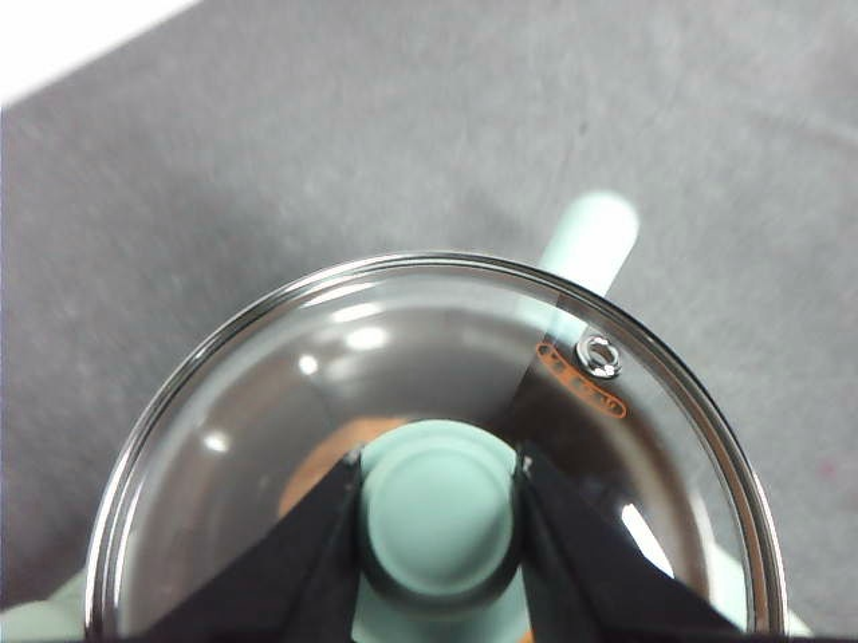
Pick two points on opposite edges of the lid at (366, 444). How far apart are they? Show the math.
True span ≈ 15.1 cm
Endpoints: (128, 441), (738, 450)
Span in the image = sqrt((738 - 128)^2 + (450 - 441)^2) = 610 px
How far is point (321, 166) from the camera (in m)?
0.401
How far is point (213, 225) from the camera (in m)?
0.377
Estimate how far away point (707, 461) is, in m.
0.157
